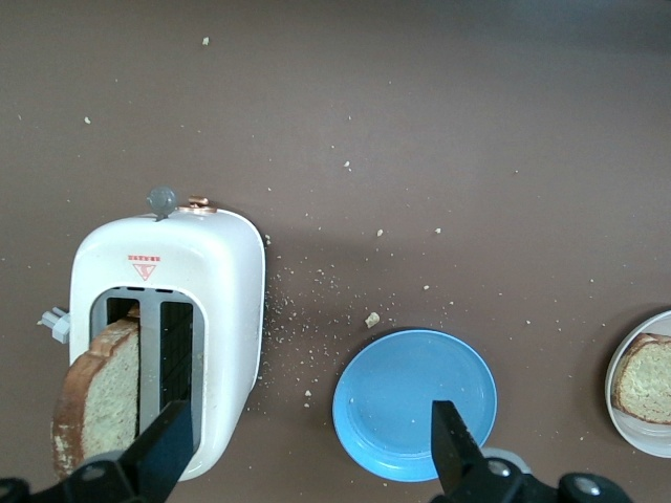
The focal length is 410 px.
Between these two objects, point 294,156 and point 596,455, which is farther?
point 596,455

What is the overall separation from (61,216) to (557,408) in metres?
0.646

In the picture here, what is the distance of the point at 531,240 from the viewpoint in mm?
482

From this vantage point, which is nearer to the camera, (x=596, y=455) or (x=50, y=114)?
(x=50, y=114)

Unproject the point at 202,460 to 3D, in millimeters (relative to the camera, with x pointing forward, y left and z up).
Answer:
(336, 114, -171)

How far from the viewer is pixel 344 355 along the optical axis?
1.630 feet

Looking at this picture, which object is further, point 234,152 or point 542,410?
point 542,410

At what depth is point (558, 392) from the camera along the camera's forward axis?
0.516m

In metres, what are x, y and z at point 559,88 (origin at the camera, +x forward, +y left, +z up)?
(0.454, -0.248, 0.189)

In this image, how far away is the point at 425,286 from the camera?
48.7 cm

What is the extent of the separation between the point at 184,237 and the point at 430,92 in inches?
12.20

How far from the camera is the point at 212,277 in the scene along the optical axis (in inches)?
12.31

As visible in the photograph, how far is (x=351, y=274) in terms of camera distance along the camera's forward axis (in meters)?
0.481

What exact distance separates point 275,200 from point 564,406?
0.449 m

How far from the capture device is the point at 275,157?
456mm

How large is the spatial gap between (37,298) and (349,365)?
37.2 cm

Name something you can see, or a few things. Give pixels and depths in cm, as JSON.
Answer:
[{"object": "toaster", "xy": [225, 283], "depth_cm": 32.0}]

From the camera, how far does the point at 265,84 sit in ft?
1.451
